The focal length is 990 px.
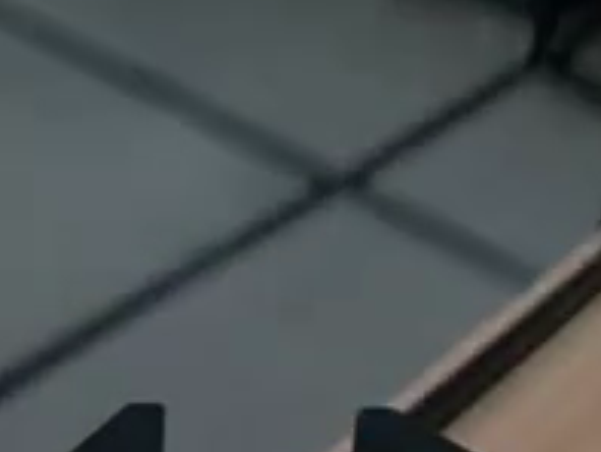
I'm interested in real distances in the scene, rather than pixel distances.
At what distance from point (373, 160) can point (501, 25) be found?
841mm

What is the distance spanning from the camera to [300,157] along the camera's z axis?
249.4cm

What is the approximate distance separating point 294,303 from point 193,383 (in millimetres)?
303

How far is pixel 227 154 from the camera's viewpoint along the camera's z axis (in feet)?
8.24

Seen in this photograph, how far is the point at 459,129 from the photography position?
259.4cm

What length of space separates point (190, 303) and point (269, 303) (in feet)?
0.54

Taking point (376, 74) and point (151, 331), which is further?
point (376, 74)

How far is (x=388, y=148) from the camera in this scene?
2527 mm

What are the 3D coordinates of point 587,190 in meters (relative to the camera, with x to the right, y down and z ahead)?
(0.648, -0.076, 2.365)

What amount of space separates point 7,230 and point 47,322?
35.5 cm

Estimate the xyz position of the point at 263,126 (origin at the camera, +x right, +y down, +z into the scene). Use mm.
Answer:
(-104, -257, 2625)

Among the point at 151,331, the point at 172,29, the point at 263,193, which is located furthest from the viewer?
the point at 172,29

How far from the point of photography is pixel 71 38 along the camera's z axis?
3072 mm

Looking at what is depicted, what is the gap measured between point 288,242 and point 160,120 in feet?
2.12

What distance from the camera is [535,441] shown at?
0.64 metres

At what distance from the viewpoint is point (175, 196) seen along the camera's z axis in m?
2.36

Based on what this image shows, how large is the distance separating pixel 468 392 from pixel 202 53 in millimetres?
2413

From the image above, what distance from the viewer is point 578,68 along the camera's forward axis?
110.41 inches

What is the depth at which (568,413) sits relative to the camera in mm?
660

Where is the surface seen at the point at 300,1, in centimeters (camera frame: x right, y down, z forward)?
(-1.1, -71.6, 324.9)

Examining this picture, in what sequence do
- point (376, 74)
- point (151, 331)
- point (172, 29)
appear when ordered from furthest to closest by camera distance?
point (172, 29), point (376, 74), point (151, 331)
